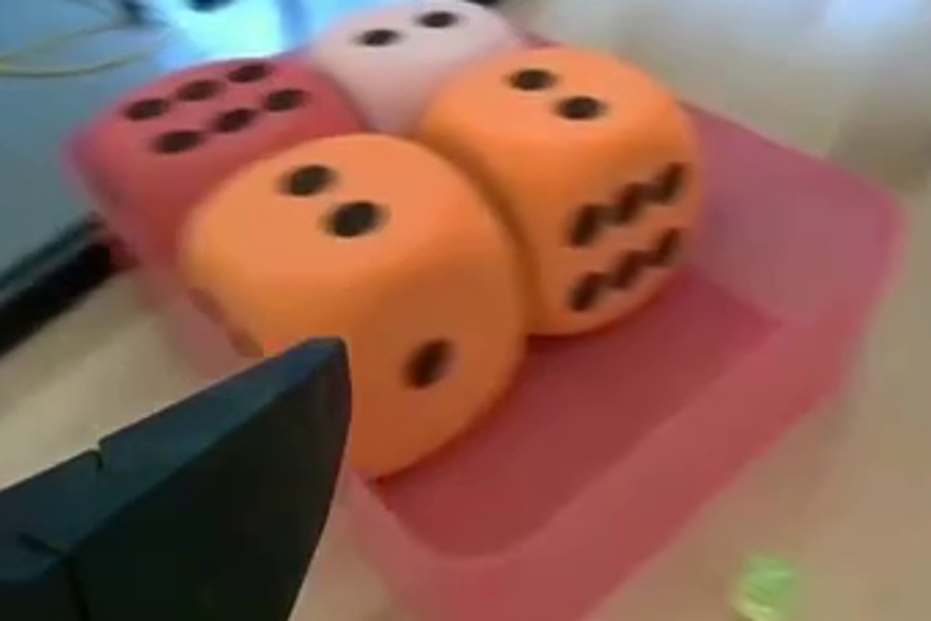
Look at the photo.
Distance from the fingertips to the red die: 24.3 centimeters.
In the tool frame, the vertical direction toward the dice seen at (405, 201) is down.
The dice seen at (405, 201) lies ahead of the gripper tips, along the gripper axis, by 14.9 centimeters.
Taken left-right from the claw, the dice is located 6.1 centimeters left.
